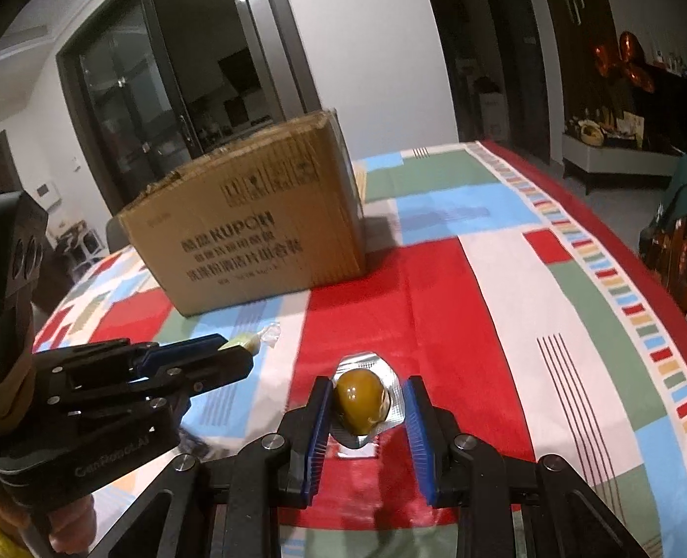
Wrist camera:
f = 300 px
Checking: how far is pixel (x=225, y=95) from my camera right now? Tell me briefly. Around 122.2 in.
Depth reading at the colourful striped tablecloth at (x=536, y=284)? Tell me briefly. Roughly 8.6 in from the viewpoint.
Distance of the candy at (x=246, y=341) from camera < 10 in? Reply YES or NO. YES
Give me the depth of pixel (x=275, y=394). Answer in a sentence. Its depth is about 8.3 in.
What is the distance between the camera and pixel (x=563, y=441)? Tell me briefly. 4.7 in.
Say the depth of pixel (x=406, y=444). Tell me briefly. Around 6.1 in.
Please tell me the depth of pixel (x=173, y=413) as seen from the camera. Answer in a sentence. That's 3.5 in.
